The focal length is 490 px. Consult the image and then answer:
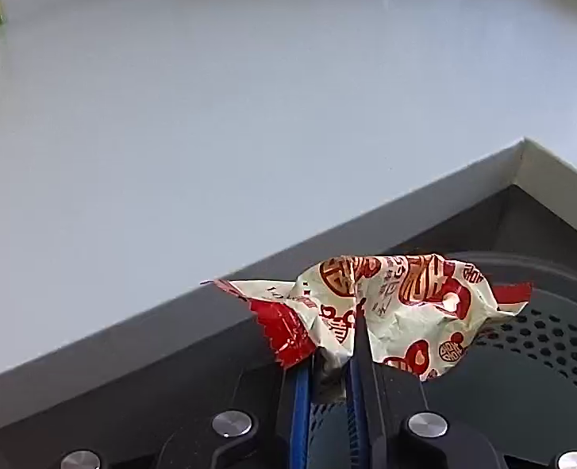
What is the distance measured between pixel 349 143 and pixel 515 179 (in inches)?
4.59

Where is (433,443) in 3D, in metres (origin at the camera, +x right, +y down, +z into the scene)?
(0.023, 0.035, 0.073)

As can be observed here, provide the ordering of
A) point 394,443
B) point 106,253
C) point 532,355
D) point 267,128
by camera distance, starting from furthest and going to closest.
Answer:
point 532,355 → point 267,128 → point 106,253 → point 394,443

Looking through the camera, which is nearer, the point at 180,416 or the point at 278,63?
the point at 180,416

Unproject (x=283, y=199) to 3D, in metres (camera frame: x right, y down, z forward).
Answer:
(-0.002, -0.017, 0.243)

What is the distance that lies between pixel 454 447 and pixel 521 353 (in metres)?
0.301

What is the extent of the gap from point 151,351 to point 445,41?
34.5cm

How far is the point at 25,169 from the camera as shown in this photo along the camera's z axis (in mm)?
281

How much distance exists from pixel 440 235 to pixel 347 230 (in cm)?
8.8

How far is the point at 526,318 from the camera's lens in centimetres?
30.6

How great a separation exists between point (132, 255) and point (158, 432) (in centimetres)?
11.5

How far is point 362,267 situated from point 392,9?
413 mm

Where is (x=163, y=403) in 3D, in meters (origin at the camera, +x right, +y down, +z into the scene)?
(-0.069, 0.092, 0.249)

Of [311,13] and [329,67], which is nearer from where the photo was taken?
[329,67]

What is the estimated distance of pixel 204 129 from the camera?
0.296 m

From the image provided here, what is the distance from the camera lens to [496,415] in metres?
0.367

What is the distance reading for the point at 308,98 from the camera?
31.7 cm

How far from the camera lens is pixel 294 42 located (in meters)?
0.393

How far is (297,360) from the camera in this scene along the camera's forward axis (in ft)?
0.328

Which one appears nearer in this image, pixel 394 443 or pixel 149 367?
pixel 394 443

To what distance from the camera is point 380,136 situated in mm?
280

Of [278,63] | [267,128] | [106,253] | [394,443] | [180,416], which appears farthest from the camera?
[278,63]

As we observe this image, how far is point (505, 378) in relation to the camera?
1.140 ft
